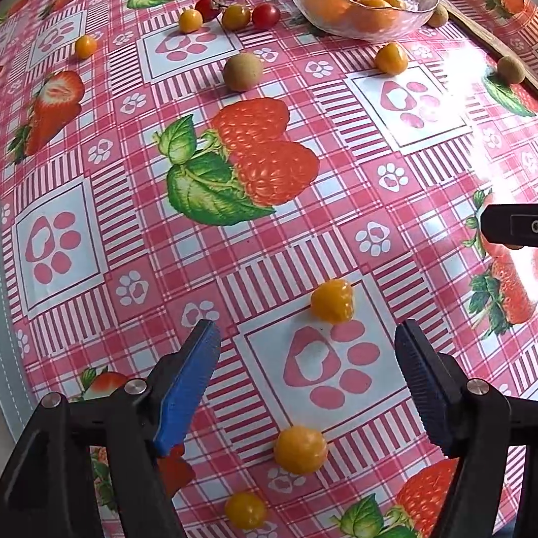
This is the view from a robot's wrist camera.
A gripper closing on the yellow cherry tomato at 332,300 needs an opening of about 2.0 cm.
In this image, the depth of the yellow cherry tomato at 332,300 is roughly 13.8 cm.
